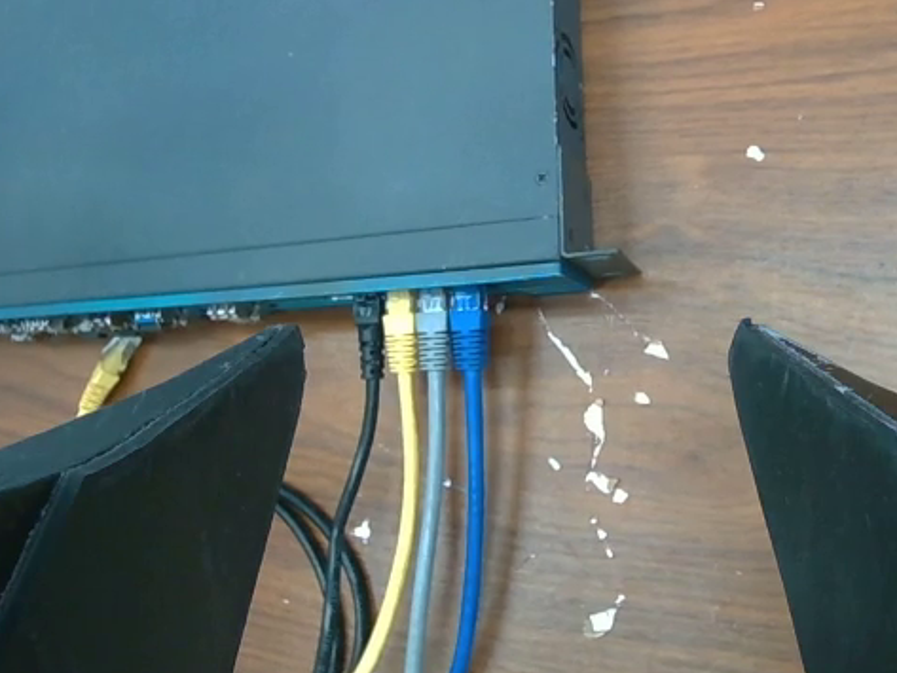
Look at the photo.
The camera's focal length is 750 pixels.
From the jaws, how far left or right is the yellow plug seen at <399, 313>, in cm? Answer: 4.5 centimetres to the left
How far does the hand have to reach forward to get level with the yellow plug seen at <399, 313>, in cm? Answer: 8.0 centimetres
